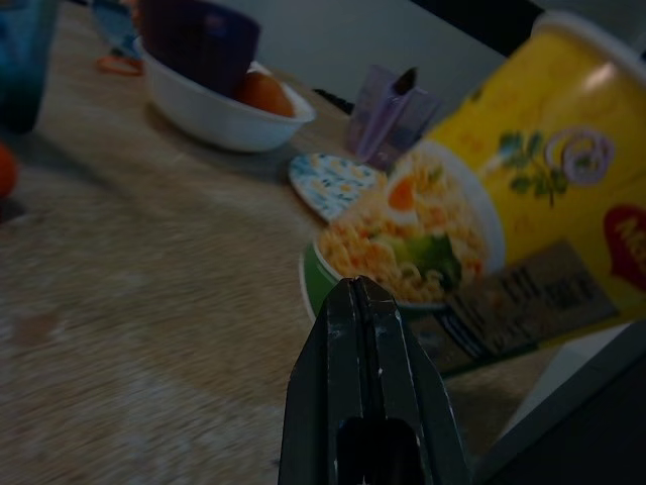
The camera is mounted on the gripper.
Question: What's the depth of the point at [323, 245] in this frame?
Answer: It's 183 mm away.

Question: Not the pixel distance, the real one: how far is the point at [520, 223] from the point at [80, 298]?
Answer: Around 171 mm.

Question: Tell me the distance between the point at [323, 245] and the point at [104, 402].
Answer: ~102 mm

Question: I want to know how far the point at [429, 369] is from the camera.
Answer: The camera is 75 mm from the point at [429, 369].

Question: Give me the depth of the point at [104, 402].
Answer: I'd estimate 136 mm.

